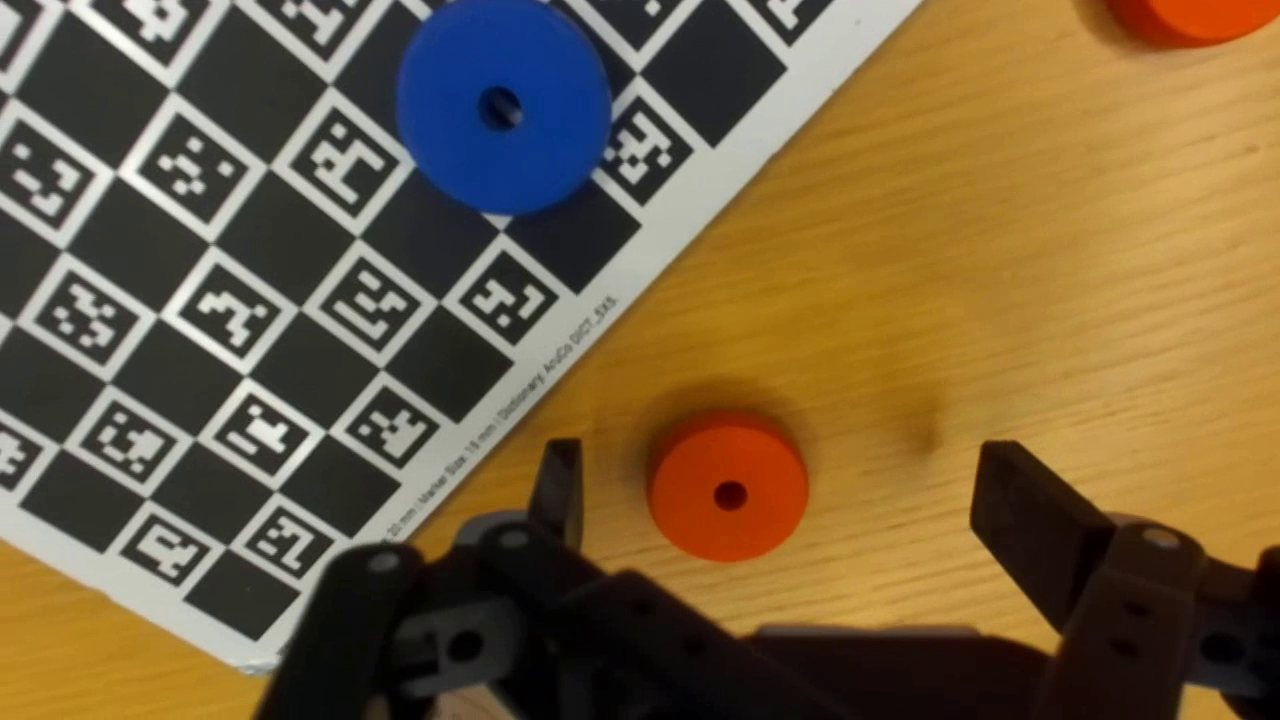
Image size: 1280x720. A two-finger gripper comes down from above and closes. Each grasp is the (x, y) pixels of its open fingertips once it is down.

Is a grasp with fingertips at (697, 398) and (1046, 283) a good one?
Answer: No

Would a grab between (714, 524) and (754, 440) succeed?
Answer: No

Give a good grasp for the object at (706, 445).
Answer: [[605, 516], [846, 443]]

